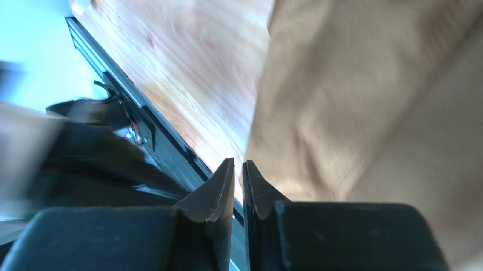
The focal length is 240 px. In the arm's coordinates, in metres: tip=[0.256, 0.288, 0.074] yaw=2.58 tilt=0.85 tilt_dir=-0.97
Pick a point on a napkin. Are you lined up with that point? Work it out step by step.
Napkin: at (368, 96)
Where the gripper would land if it went straight down: (297, 126)
Offset right in the image ≈ 0.044 m
Offset up in the image ≈ 0.039 m
Image right, in the arm's axes = (cos(yaw), sin(yaw)) = (cos(2.58), sin(2.58)) = (-0.846, 0.533)
Image up, in the arm's axes = (-sin(yaw), cos(yaw)) = (-0.533, -0.846)
Move = offset right × image right + offset up × image up = 0.044 × (-0.846, 0.533) + 0.039 × (-0.533, -0.846) = (-0.058, -0.010) m
Target = tip + move = (0.256, 0.288) + (-0.058, -0.010) = (0.198, 0.278) m
Distance to move = √((-0.058)² + (-0.010)²) = 0.059 m
Lined up (within 0.02 m)? 0.059 ≥ 0.02, so no
